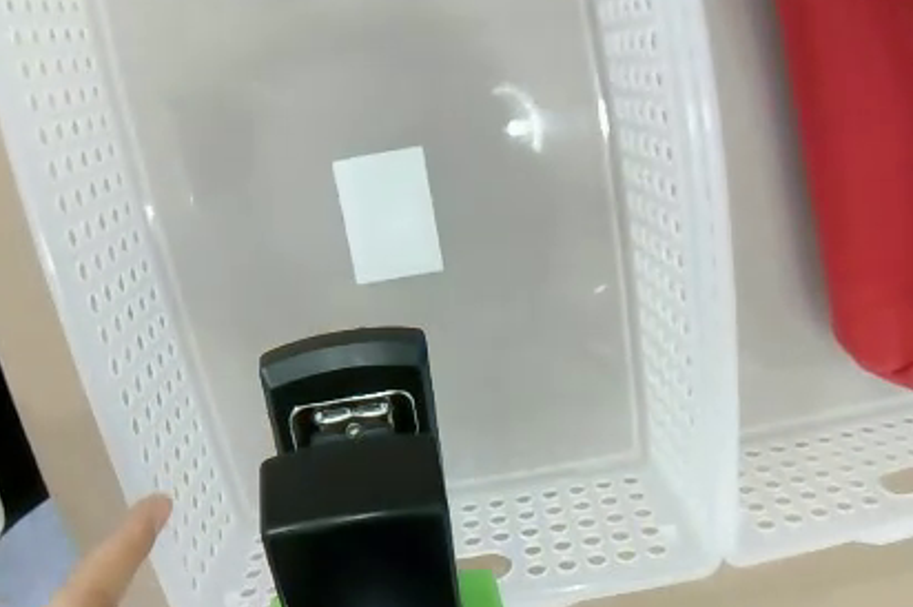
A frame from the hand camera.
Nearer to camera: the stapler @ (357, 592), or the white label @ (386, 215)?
stapler

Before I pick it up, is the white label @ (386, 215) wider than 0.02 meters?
yes

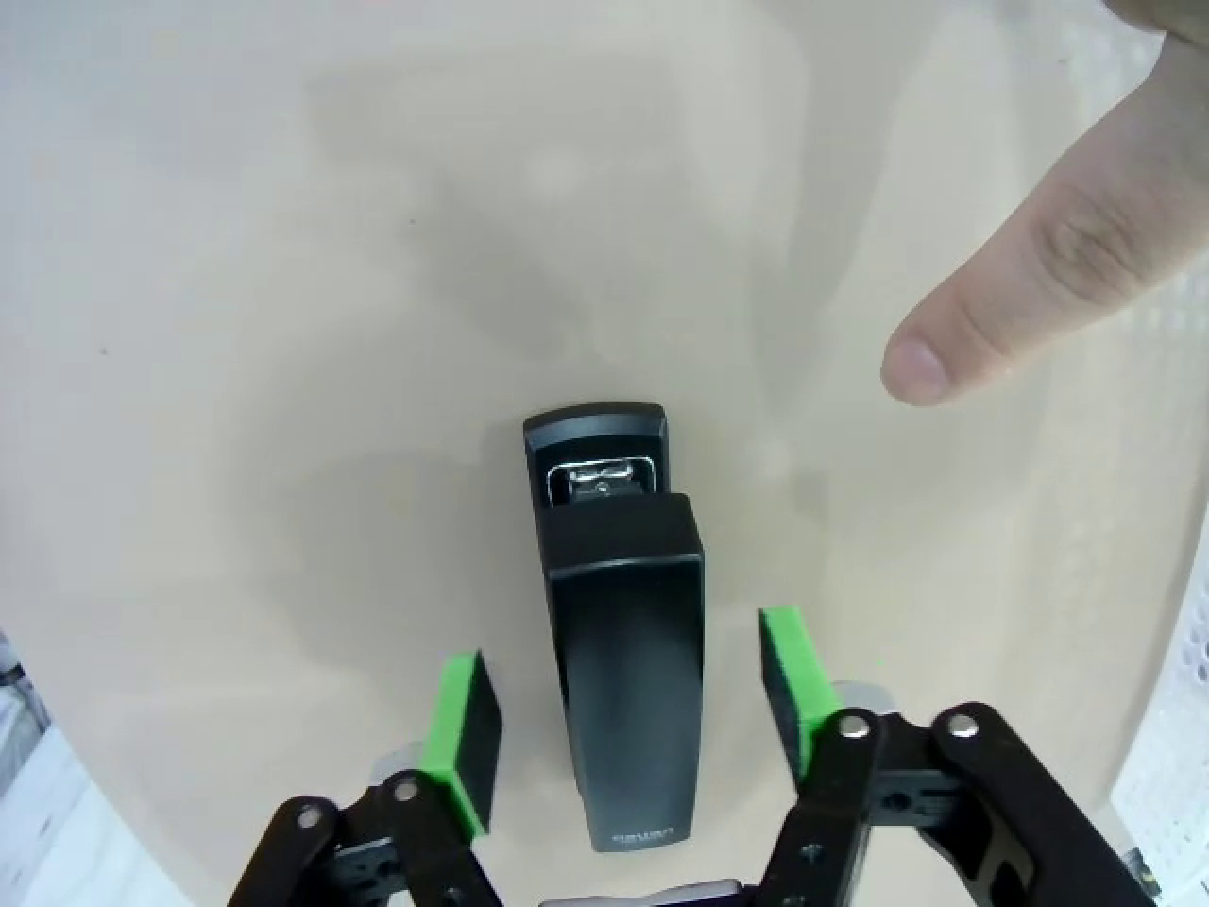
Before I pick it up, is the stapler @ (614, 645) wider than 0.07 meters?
no

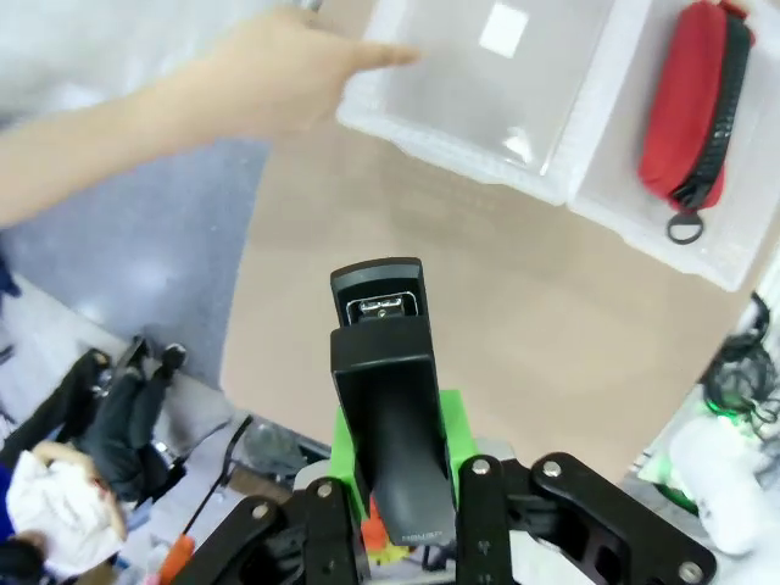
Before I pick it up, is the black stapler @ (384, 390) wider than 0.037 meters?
no

